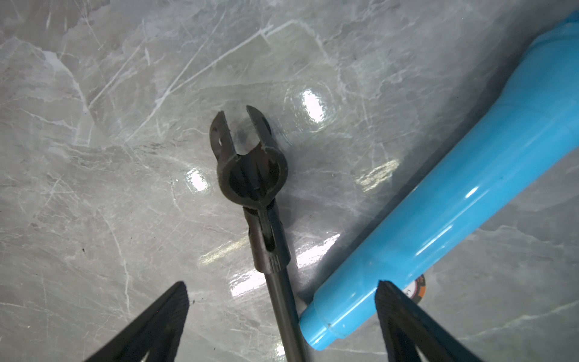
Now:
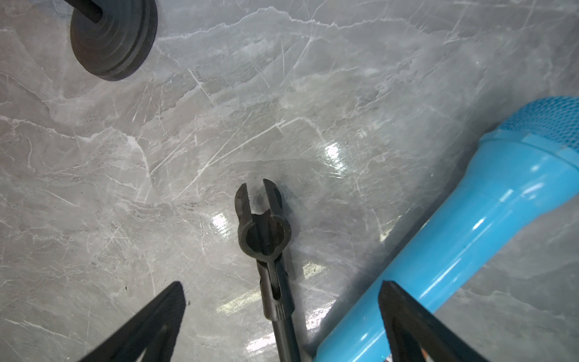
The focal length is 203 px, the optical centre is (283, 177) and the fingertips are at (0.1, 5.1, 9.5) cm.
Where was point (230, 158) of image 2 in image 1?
[199, 82]
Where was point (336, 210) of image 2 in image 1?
[338, 146]
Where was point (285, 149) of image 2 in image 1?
[274, 68]
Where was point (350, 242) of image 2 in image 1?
[353, 183]
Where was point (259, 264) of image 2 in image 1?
[247, 212]
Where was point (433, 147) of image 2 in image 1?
[462, 62]
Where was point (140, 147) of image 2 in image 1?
[66, 68]
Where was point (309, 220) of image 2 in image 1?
[305, 159]
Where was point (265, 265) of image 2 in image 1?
[256, 212]
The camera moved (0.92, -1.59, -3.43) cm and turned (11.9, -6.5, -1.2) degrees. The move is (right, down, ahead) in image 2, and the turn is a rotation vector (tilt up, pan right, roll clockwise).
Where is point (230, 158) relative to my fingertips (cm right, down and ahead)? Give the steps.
Match in image 1: (199, 82)
Lens distortion: small, but non-square pixels can throw off triangulation
Estimated depth ≈ 19.8 cm
Right of the camera ≈ -5.1 cm
Down from the camera ≈ -1.7 cm
Offset = (right, down, depth) - fingertips = (-5.1, -1.7, 19.8) - (0.1, 5.1, 9.5) = (-5.2, -6.8, 10.3) cm
Between the fingers? no
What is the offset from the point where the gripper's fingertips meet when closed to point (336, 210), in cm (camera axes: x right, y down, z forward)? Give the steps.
Match in image 1: (338, 146)
Lens distortion: small
Without the rotation = (338, 146) rotated by (-11.9, 6.5, 1.2) degrees = (363, 190)
Disparity in x = 363 - 336 = 27 px
Pixels from centre = 363 - 283 = 80 px
Depth = (focal length · move right - pixels from centre · move ahead) / disparity = (203 · 0.92 - 80 · (-3.43)) / 27 = (186.76 - (-274.4)) / 27 = 461.16 / 27 = 17.1 cm
Right of the camera ≈ 4.5 cm
Down from the camera ≈ 2.6 cm
Offset = (right, down, depth) - fingertips = (4.5, 2.6, 17.1) - (0.1, 5.1, 9.5) = (4.4, -2.5, 7.6) cm
Between the fingers? no
